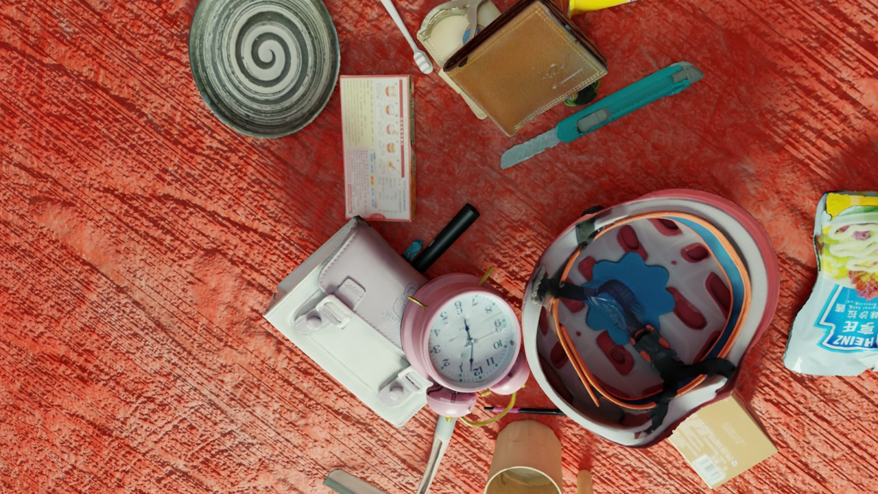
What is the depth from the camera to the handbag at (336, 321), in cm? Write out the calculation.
Edge pixels: (283, 279), (425, 405)
Real size across the line of sight ≈ 20.5 cm
Size in pixels = √((425 − 283)² + (405 − 279)²) = 190 px
Focal length ≈ 630 px
Depth = focal length × real size ÷ size in pixels = 630 × 20.5 ÷ 190 = 68.0 cm
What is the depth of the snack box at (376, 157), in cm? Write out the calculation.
Edge pixels: (376, 75), (378, 220)
Real size across the line of sight ≈ 15.7 cm
Size in pixels = √((378 − 376)² + (220 − 75)²) = 145 px
Depth = focal length × real size ÷ size in pixels = 630 × 15.7 ÷ 145 = 68.2 cm
